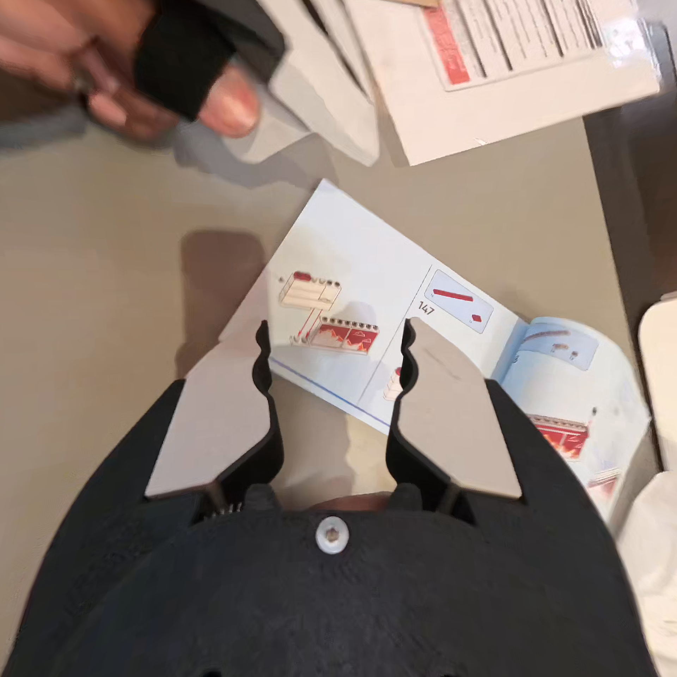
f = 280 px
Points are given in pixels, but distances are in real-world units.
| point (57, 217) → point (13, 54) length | 0.072m |
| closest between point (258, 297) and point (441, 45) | Point (258, 297) |
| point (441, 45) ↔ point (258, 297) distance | 0.244m |
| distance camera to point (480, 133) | 0.225m |
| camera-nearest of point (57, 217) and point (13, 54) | Point (13, 54) |
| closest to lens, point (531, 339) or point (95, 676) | Point (95, 676) |
